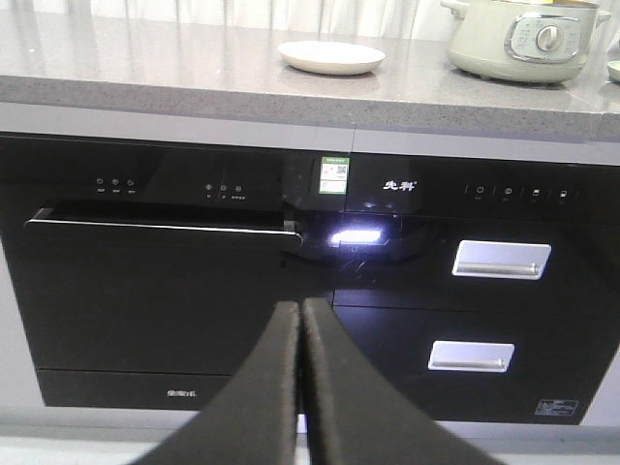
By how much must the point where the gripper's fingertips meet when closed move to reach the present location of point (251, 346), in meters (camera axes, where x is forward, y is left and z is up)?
(0.828, 0.091, -0.232)

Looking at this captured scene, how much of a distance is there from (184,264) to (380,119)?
41.7 centimetres

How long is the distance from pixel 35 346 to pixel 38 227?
0.285 metres

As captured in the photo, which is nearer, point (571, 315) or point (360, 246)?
point (360, 246)

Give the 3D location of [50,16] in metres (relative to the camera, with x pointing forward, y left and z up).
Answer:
(1.167, 0.591, 0.471)

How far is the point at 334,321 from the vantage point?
10.3 centimetres

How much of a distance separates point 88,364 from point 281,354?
100.1cm

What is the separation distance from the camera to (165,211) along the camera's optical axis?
805 mm

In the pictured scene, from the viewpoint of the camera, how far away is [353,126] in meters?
0.736

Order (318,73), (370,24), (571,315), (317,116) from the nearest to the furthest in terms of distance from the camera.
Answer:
(317,116), (318,73), (571,315), (370,24)

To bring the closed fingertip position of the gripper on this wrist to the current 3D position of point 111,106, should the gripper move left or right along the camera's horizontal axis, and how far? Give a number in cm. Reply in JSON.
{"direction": "left", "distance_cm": 27.3}

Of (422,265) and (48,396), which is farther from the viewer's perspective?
(48,396)

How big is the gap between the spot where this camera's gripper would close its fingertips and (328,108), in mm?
626

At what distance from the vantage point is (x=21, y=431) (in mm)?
1096

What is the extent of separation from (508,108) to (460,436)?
2.517ft

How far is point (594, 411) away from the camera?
106.3cm

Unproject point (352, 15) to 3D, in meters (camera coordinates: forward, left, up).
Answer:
(1.242, -0.140, 0.508)

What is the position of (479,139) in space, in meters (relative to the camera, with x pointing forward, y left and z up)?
(0.749, -0.281, 0.113)

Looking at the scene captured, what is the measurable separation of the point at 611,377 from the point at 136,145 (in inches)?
40.98

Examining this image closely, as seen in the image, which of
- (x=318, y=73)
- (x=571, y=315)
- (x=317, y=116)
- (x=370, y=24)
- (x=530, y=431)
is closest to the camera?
(x=317, y=116)

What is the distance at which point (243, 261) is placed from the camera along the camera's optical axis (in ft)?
2.790

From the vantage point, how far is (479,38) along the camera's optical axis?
82.8cm

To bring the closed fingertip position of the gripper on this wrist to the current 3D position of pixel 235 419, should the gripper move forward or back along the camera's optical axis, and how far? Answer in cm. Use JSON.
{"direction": "back", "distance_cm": 5.1}

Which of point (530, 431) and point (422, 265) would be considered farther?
point (530, 431)

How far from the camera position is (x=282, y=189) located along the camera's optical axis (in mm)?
790

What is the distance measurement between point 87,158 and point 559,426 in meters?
1.123

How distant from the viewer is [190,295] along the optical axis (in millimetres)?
883
